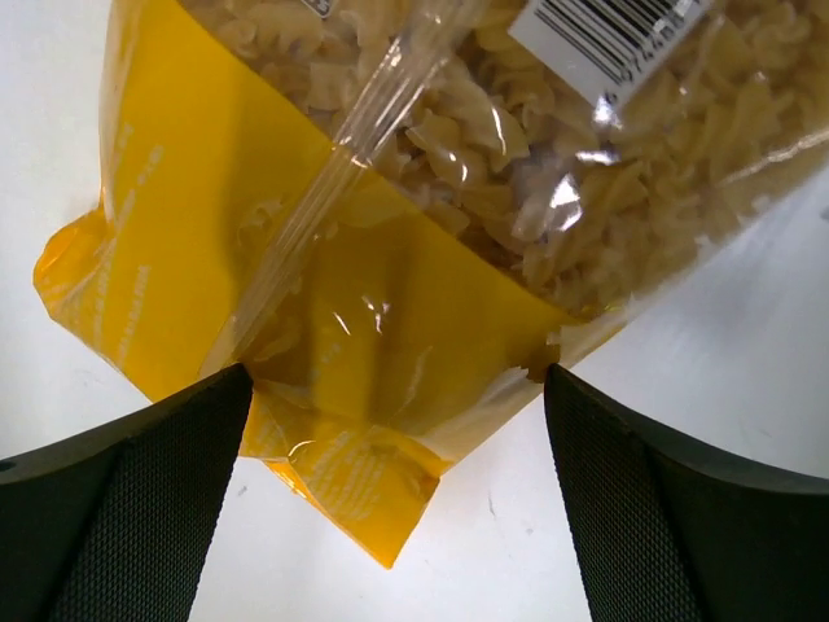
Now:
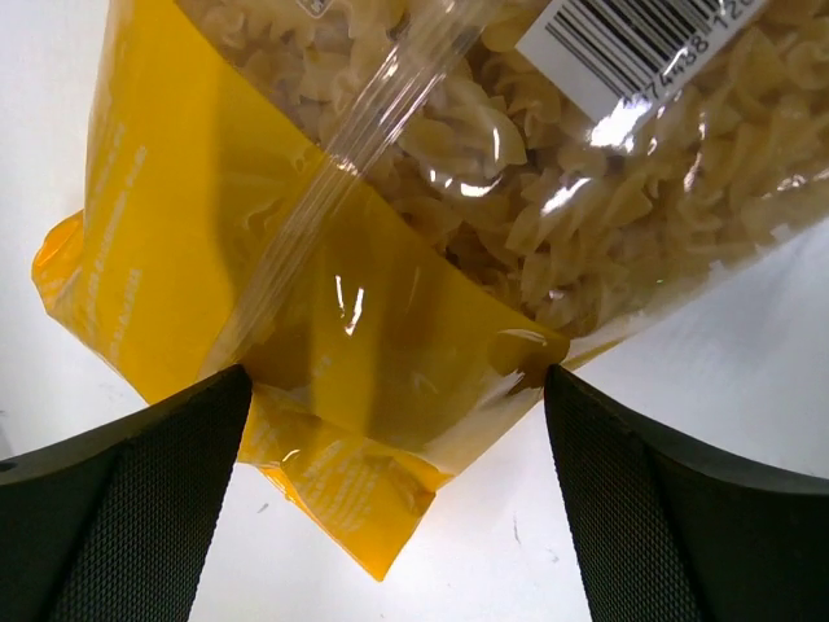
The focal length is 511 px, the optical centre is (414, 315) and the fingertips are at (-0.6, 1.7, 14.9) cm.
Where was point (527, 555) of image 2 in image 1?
[502, 527]
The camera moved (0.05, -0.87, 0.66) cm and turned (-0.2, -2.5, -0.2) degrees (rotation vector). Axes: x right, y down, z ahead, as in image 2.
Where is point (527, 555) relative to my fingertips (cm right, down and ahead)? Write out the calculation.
Match in image 1: (502, 527)
Lens distortion: small
With the camera's turn undone = (502, 527) rotated by (0.2, 2.5, 0.2) degrees = (524, 527)
Parallax in y = 527 - 555 = -28 px
Pixels from centre = 527 - 315 = 212 px
Depth = (focal length × move down - pixels from centre × move ahead) / parallax = (511 × (-0.87) - 212 × 0.66) / (-28) = (-444.57 - 139.92) / (-28) = -584.49 / (-28) = 20.9 cm
Right of the camera = (x - centre x) × depth / focal length = (527 - 414) × 20.9 / 511 = 4.6 cm
Down from the camera = (y - centre y) × depth / focal length = (555 - 315) × 20.9 / 511 = 9.8 cm
Offset = (right, down, depth) - fingertips = (4.6, 9.8, 20.9) - (-0.6, 1.7, 14.9) = (5.2, 8.1, 6.0) cm
If I closed now, would that point be between the fingertips? no
